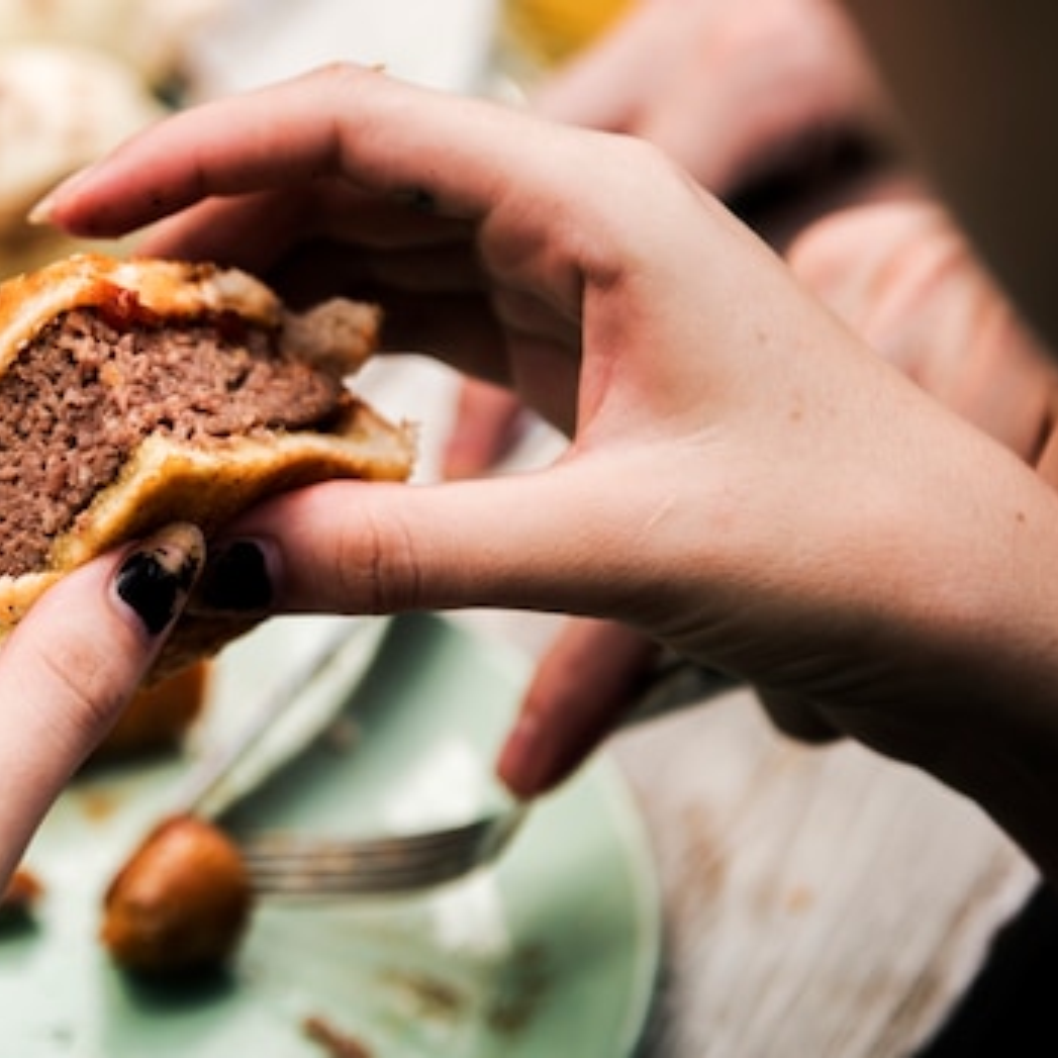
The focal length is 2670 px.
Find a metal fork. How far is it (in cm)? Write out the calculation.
Position in the image: (431, 847)
Edge pixels: (262, 895), (735, 683)
Apparent size = sqrt((735 - 262)^2 + (895 - 683)^2) = 518 px
Physical size: about 8.6 cm
Depth = focal length * physical size / apparent size = 2670 * 8.6 / 518 = 44.3 cm
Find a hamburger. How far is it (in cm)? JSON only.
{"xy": [110, 438], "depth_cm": 36.3}
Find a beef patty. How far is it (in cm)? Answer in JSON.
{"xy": [101, 428], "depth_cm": 36.5}
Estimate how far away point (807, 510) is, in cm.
34.5
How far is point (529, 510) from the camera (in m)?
0.342
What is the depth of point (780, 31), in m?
0.563
